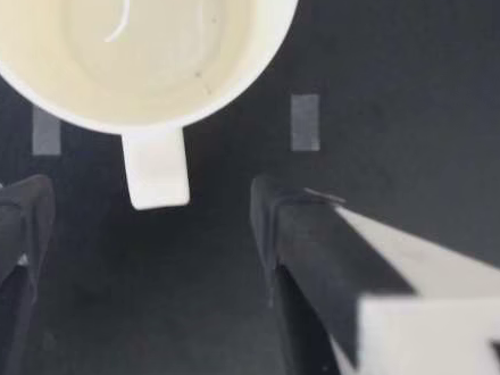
### Can you estimate how wide the handle seen at column 157, row 171 actually is? Measure in cm.
1.5 centimeters

### How far back from the lens is the handle seen at column 157, row 171? Measure in cm.
17.5 centimeters

